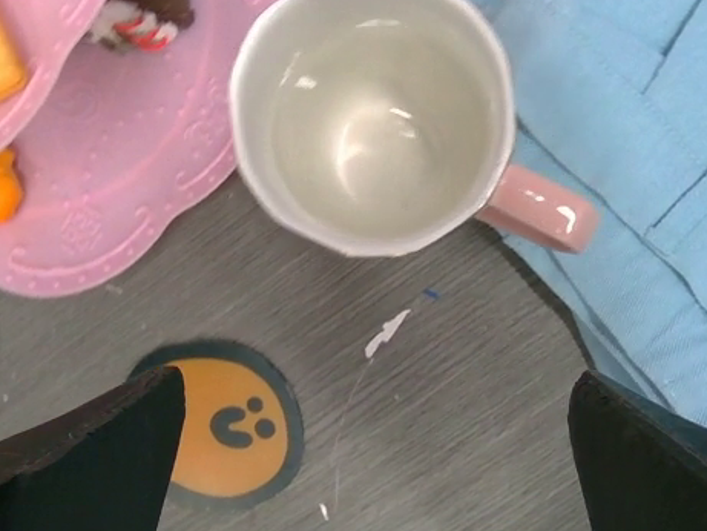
Prompt: Along the viewing direction, how far away is the surface at 36,336? Reply in plain English.
Response: It's about 32.4 cm away.

Prompt: Point to the pink mug, then give the depth in centimeters.
Response: 371,109, 28.9 cm

Prompt: Find a smiley coaster and give the pixel.
Response: 226,427

Prompt: What's the depth to the surface at 177,427? Reply in plain English.
Response: Estimated at 14.8 cm.

